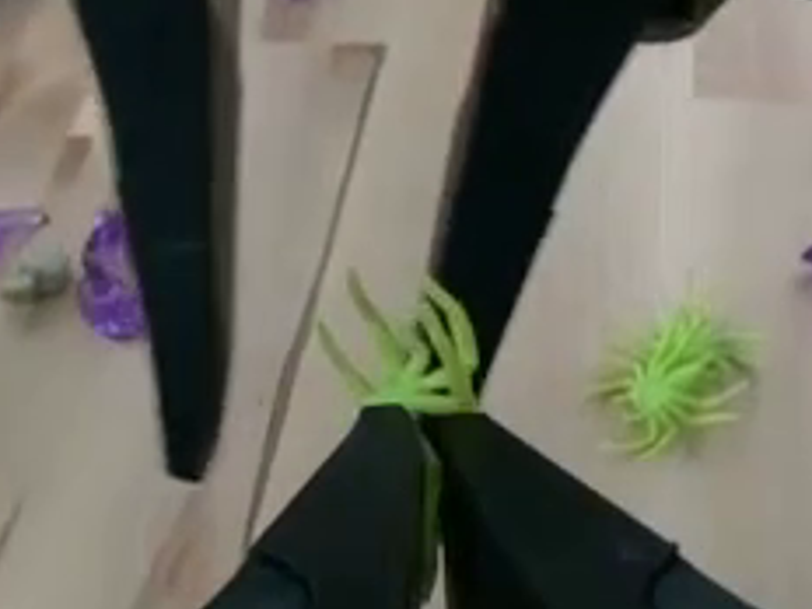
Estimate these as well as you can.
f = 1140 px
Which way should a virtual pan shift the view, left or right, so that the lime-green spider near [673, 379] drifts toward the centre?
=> Right
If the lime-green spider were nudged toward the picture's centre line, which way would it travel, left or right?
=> Left
